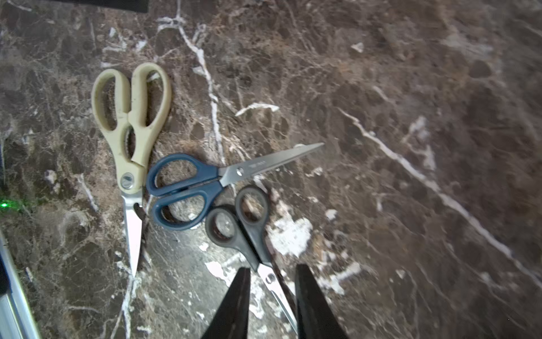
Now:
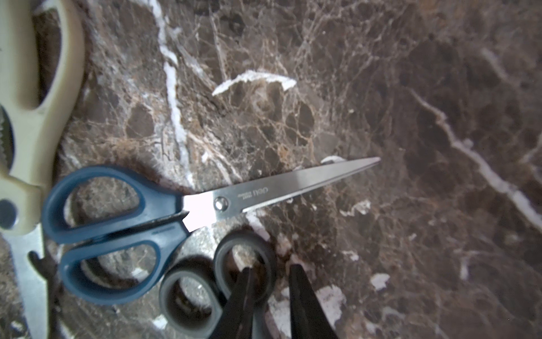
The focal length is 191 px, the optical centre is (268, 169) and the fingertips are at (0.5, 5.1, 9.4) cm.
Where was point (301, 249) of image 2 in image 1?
[284, 197]
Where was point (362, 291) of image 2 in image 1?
[321, 221]
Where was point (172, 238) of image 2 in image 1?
[214, 190]
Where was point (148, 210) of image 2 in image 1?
[201, 175]
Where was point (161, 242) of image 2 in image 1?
[207, 193]
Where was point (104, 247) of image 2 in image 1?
[176, 196]
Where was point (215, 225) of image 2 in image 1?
[236, 185]
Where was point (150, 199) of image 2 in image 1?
[203, 170]
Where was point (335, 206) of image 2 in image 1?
[302, 171]
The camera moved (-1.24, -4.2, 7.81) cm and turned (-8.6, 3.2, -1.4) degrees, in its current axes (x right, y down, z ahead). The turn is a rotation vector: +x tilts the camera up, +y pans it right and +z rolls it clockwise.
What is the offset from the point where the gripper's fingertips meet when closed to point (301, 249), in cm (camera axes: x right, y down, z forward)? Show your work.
Match in image 1: (284, 197)
Lens distortion: small
Without the rotation = (284, 197) rotated by (8.6, -3.2, 1.4) degrees = (273, 168)
Parallax in y = 168 − 249 = -81 px
Pixels from centre = 168 − 169 = -1 px
Depth = (focal length × move down − pixels from centre × move ahead) / parallax = (191 × (-4.2) − (-1) × 7.81) / (-81) = (-802.2 − (-7.81)) / (-81) = -794.39 / (-81) = 9.8 cm
Right of the camera ≈ 1.7 cm
Down from the camera ≈ 3.8 cm
From the fingertips = (right, down, depth) − fingertips = (1.7, 3.8, 9.8) − (0.5, 5.1, 9.4) = (1.2, -1.3, 0.4) cm
Between the fingers? maybe
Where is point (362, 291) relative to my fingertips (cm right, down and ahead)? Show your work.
Match in image 1: (321, 221)
Lens distortion: small
Without the rotation = (321, 221) rotated by (8.6, -3.2, 1.4) degrees = (307, 192)
Parallax in y = 192 − 291 = -99 px
Pixels from centre = 192 − 169 = 23 px
Depth = (focal length × move down − pixels from centre × move ahead) / parallax = (191 × (-4.2) − 23 × 7.81) / (-99) = (-802.2 − 179.63) / (-99) = -981.83 / (-99) = 9.9 cm
Right of the camera ≈ 4.9 cm
Down from the camera ≈ 5.9 cm
From the fingertips = (right, down, depth) − fingertips = (4.9, 5.9, 9.9) − (0.5, 5.1, 9.4) = (4.4, 0.8, 0.5) cm
Between the fingers? maybe
